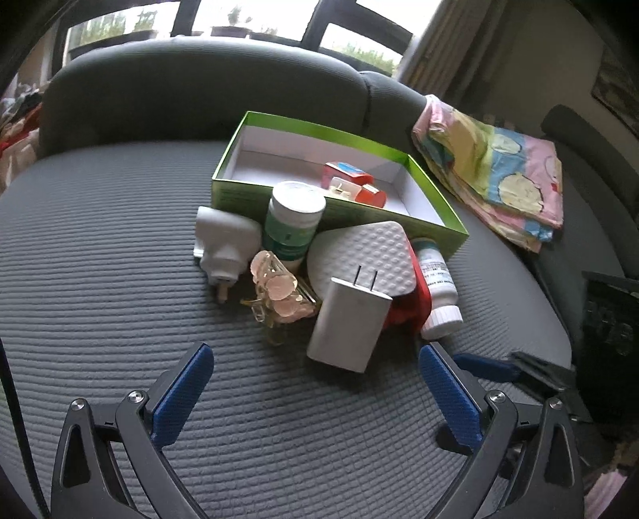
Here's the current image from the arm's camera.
<question>From where this photo was taken, how far away is the surface at [448, 439]? Roughly is fine.</question>
<answer>~154 millimetres</answer>
<question>From where this photo was taken, how far away is the surface at [465, 222]? Roughly is fine.</question>
<answer>~485 millimetres</answer>
<question>From where this photo was taken, how far away is the surface at [200, 270]? Roughly is fine.</question>
<answer>~195 millimetres</answer>
<question>From where this photo was taken, how far away is the surface at [461, 91]? Roughly is fine.</question>
<answer>~859 millimetres</answer>
<question>From where this photo was taken, how far away is the surface at [286, 278]? Roughly is fine.</question>
<answer>~135 millimetres</answer>
